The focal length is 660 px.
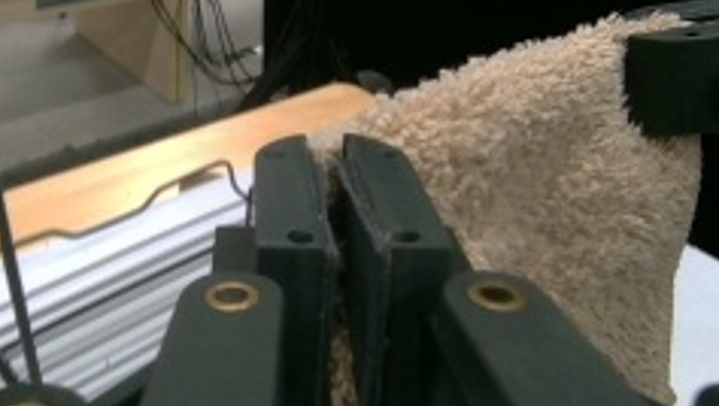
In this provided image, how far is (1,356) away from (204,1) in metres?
1.540

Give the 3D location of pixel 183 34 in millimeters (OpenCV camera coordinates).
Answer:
(-472, -452, 1697)

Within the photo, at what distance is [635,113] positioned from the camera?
15.6cm

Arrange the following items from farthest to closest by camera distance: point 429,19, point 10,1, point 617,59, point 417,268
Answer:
point 429,19, point 10,1, point 617,59, point 417,268

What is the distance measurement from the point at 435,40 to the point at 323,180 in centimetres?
153.7

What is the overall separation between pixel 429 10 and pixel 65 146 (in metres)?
0.943

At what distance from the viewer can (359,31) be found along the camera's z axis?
1.608 metres

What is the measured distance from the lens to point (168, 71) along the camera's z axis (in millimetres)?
1756

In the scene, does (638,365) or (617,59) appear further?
(638,365)

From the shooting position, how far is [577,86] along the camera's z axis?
0.148 m

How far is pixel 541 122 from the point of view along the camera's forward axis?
14.5 centimetres

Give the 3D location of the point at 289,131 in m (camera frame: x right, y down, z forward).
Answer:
(-0.068, -0.069, 0.631)

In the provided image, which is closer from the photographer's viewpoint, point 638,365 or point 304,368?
point 304,368

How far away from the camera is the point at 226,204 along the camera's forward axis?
49.6 cm

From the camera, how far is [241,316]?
68 millimetres

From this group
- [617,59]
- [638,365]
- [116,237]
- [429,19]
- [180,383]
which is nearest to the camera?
[180,383]

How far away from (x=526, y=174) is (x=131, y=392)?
0.335 feet

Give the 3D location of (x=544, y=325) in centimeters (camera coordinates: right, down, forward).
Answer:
(1.8, 1.2, 7.0)

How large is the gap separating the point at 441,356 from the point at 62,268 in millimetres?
394

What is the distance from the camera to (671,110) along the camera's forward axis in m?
0.152

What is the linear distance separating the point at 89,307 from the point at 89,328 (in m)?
0.017

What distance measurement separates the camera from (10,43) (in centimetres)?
191.0

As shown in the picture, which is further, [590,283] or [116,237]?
[116,237]
